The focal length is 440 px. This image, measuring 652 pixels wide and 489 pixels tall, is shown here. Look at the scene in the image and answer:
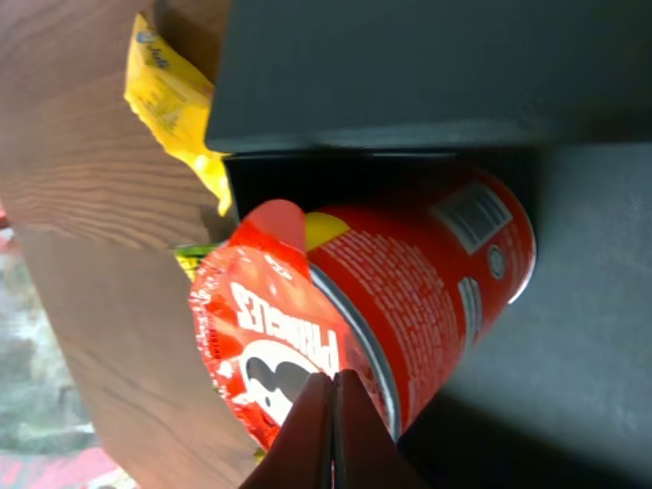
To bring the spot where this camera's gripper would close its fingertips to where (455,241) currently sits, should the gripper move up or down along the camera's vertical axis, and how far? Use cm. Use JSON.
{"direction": "up", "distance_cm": 3.5}

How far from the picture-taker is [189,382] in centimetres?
42.3

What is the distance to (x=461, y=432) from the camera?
0.21m

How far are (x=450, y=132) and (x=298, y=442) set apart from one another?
0.203 feet

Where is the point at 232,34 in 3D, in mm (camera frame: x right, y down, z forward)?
(-28, -63, 132)

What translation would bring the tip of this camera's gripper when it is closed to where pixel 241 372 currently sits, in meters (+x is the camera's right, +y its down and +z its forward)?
(-0.024, 0.002, 0.029)

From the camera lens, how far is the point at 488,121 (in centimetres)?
8.1

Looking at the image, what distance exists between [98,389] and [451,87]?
732mm

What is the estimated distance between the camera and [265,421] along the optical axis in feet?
0.41

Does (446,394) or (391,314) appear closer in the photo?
(391,314)

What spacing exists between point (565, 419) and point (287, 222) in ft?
0.49

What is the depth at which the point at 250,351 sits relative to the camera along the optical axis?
117 mm

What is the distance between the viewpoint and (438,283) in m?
0.11

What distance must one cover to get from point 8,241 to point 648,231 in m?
1.04

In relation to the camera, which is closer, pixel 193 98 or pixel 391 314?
pixel 391 314

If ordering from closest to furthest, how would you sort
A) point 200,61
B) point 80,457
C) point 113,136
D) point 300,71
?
point 300,71, point 200,61, point 113,136, point 80,457

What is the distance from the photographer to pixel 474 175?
5.86 inches

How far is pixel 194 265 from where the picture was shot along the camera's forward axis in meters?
0.28

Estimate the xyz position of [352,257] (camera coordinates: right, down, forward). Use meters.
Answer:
(0.006, 0.003, 0.099)

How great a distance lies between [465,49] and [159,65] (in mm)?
195

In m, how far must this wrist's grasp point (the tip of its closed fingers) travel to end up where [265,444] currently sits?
0.04

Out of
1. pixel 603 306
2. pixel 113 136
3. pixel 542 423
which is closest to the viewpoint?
pixel 603 306

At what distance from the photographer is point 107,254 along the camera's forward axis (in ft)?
1.47

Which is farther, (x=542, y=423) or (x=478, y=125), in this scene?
(x=542, y=423)

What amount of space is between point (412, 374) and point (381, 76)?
0.216ft

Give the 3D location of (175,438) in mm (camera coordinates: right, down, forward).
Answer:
(-172, 222, 505)

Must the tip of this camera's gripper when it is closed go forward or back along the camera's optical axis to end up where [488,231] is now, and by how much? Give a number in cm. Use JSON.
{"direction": "forward", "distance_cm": 3.7}
